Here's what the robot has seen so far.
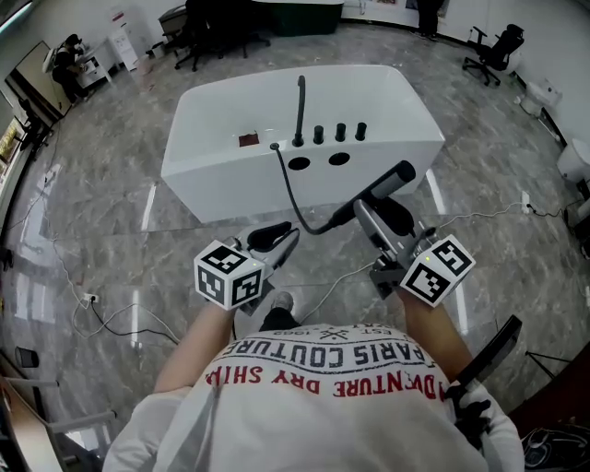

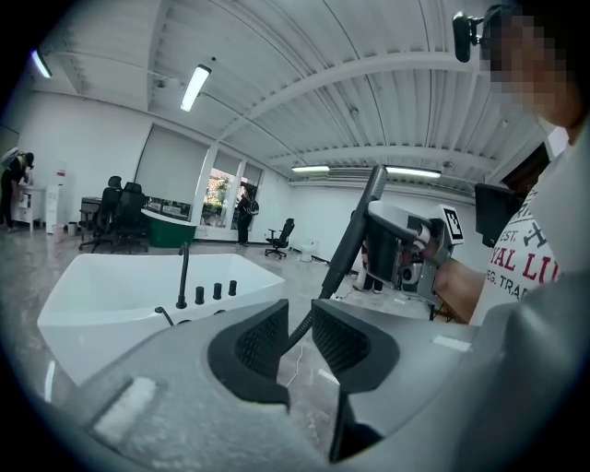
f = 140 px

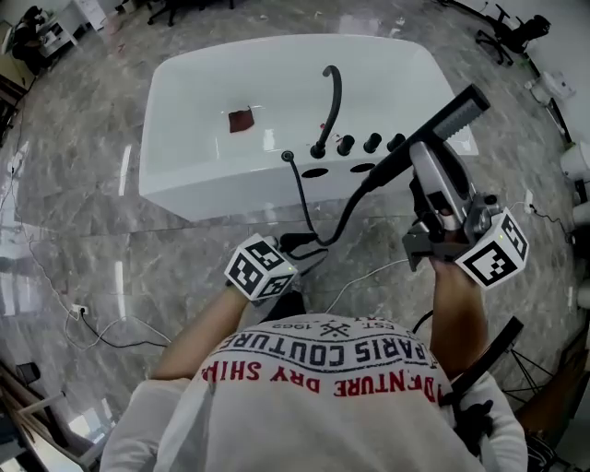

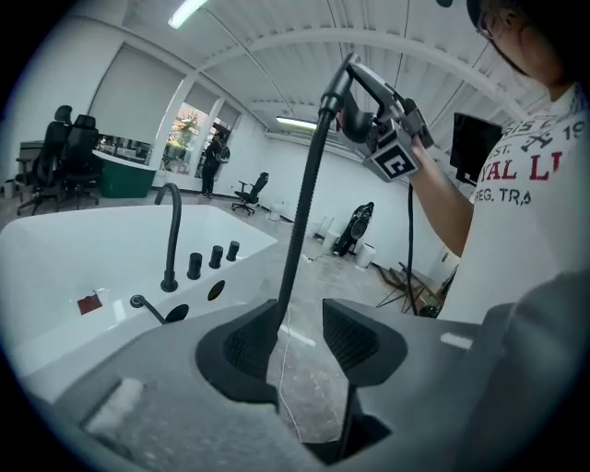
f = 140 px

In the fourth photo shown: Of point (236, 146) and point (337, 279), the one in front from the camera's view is point (337, 279).
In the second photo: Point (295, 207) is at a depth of 5.1 m.
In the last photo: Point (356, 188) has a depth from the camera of 3.6 m.
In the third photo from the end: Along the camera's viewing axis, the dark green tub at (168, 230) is 2.1 m out.
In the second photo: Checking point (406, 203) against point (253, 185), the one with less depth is point (406, 203).
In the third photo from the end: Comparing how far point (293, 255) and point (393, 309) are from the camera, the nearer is point (393, 309).
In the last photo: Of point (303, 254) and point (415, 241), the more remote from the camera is point (415, 241).
